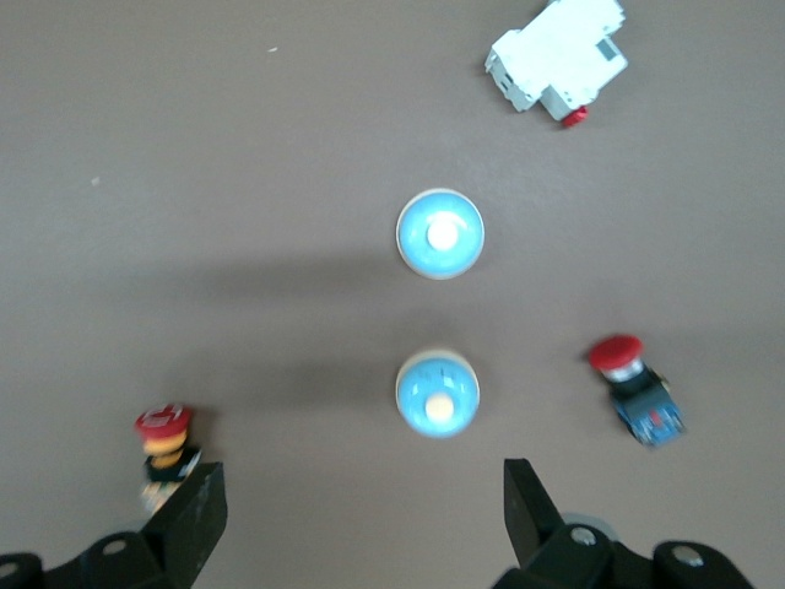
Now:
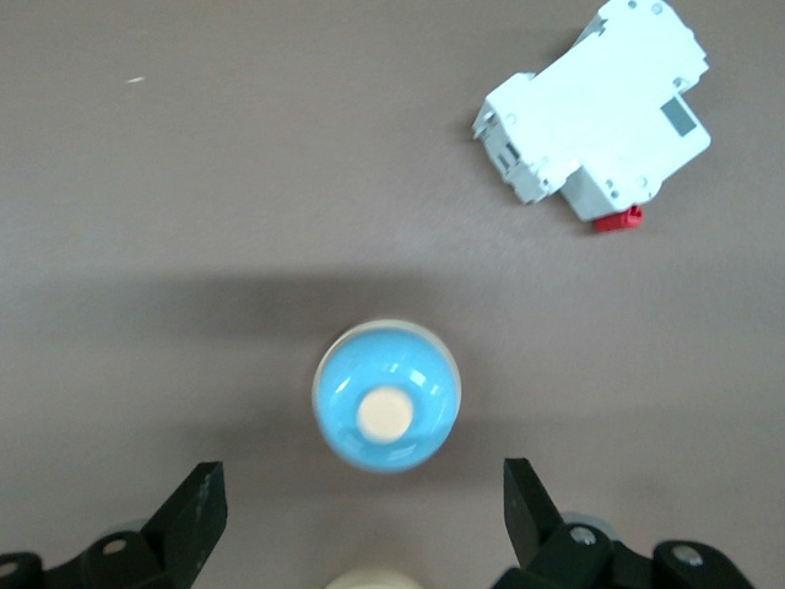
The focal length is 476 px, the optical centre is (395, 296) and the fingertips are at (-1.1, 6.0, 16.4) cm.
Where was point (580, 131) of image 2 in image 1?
[548, 63]
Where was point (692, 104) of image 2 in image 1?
[615, 41]
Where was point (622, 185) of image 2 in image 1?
[573, 94]
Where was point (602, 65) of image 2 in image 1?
[560, 21]
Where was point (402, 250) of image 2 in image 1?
[445, 147]
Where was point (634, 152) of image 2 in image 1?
[580, 73]
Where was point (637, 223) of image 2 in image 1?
[584, 117]
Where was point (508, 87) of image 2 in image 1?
[504, 39]
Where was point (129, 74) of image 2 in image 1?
[268, 45]
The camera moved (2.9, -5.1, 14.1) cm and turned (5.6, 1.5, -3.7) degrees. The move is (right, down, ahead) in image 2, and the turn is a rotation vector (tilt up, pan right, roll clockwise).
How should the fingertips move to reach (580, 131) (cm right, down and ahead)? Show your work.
In image 1: (548, 63)
Lens distortion: small
With the camera's turn undone = (548, 63) rotated by (-5.6, -1.5, 3.7) degrees = (541, 129)
Parallax in x = 541 - 580 = -39 px
Pixels from centre = 541 - 395 = 146 px
Depth = (focal length * move right - pixels from centre * move ahead) / parallax = (476 * 2.9 - 146 * 14.1) / (-39) = (1380.4 - 2058.6) / (-39) = -678.2 / (-39) = 17.4 cm
Right of the camera = (x - centre x) * depth / focal length = (580 - 395) * 17.4 / 476 = 6.8 cm
Down from the camera = (y - centre y) * depth / focal length = (131 - 296) * 17.4 / 476 = -6.0 cm
From the fingertips = (right, down, depth) - fingertips = (6.8, -6.0, 17.4) - (-1.1, 6.0, 16.4) = (7.9, -12.0, 1.0) cm
Between the fingers? no
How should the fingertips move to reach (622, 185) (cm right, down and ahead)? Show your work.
In image 1: (573, 94)
Lens distortion: small
With the camera's turn undone = (573, 94) rotated by (-5.6, -1.5, 3.7) degrees = (564, 159)
Parallax in x = 564 - 622 = -58 px
Pixels from centre = 564 - 395 = 169 px
Depth = (focal length * move right - pixels from centre * move ahead) / parallax = (476 * 2.9 - 169 * 14.1) / (-58) = (1380.4 - 2382.9) / (-58) = -1002.5 / (-58) = 17.3 cm
Right of the camera = (x - centre x) * depth / focal length = (622 - 395) * 17.3 / 476 = 8.3 cm
Down from the camera = (y - centre y) * depth / focal length = (185 - 296) * 17.3 / 476 = -4.0 cm
From the fingertips = (right, down, depth) - fingertips = (8.3, -4.0, 17.3) - (-1.1, 6.0, 16.4) = (9.4, -10.0, 0.9) cm
Between the fingers? no
